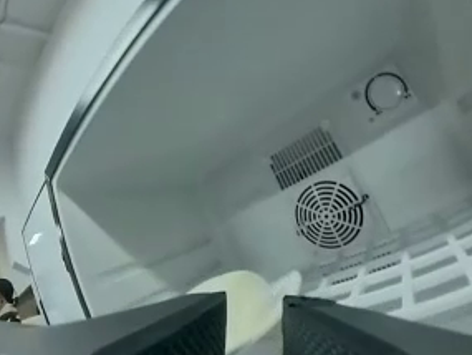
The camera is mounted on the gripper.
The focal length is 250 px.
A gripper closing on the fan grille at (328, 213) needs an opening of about 8.0 cm.
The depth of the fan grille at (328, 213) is 28.2 cm.
